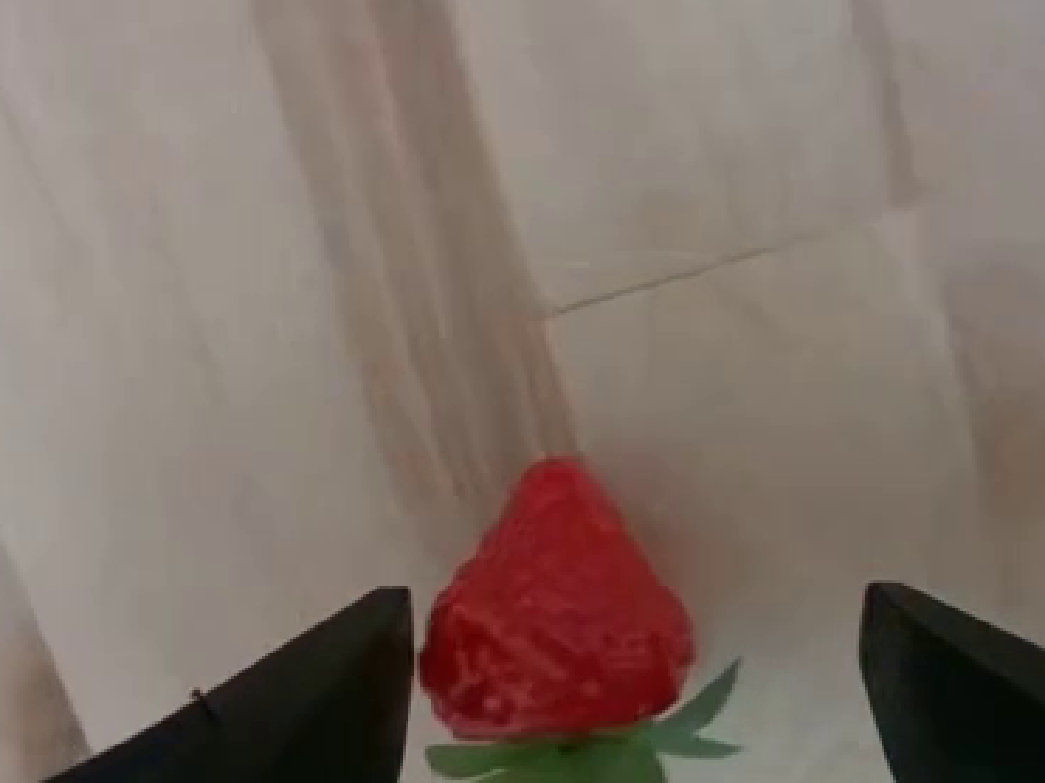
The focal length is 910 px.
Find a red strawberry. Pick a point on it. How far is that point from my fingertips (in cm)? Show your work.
Where the fingertips would meet: at (636, 621), depth: about 10.9 cm
Red strawberry: at (556, 637), depth: about 9.9 cm
Forward = object depth - fingertip depth = 9.9 - 10.9 = -1.0 cm
Right of the fingertips: about -1.0 cm
Down from the fingertips: about 0.0 cm
Distance = sqrt(forward^2 + right^2 + down^2) = sqrt((-1.0)^2 + (-1.0)^2 + 0.0^2) = 1.4 cm
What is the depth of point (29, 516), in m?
0.139
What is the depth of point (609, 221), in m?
0.111
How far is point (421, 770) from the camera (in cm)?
13.6
